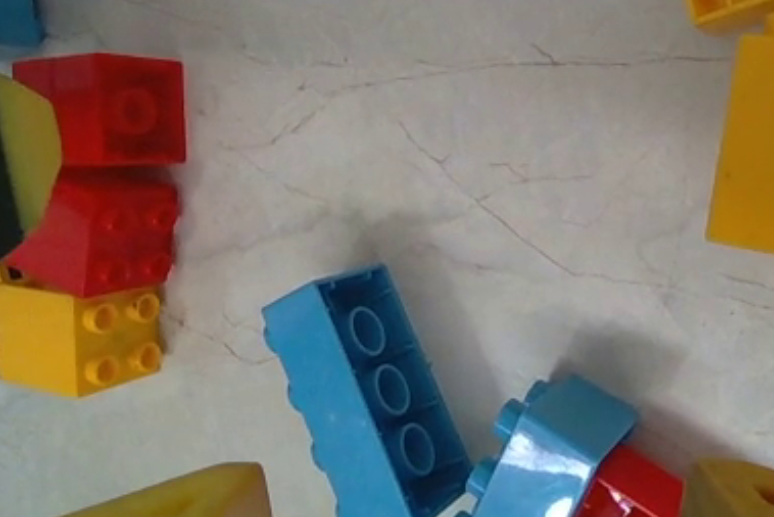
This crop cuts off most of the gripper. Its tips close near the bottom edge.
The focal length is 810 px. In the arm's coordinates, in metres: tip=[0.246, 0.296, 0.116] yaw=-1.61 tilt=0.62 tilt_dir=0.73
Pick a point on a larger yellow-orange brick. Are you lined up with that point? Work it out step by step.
Larger yellow-orange brick: pixel (68, 344)
Spot straight below the gripper: (674, 342)
Error right in the image ≈ -0.171 m
Error up in the image ≈ -0.009 m
Image right, in the arm's axes = (cos(yaw), sin(yaw)) = (cos(-1.61), sin(-1.61)) = (-0.039, -0.999)
Image up, in the arm's axes = (-sin(yaw), cos(yaw)) = (0.999, -0.039)
Move = error right · image right + error up · image up = -0.171 · (-0.039, -0.999) + (-0.009) · (0.999, -0.039) = (-0.002, 0.171) m
Goal = tip + move = (0.246, 0.296) + (-0.002, 0.171) = (0.244, 0.467) m
Distance to move = √((-0.002)² + 0.171²) = 0.171 m
Lined up (within 0.02 m)? 0.171 ≥ 0.02, so no
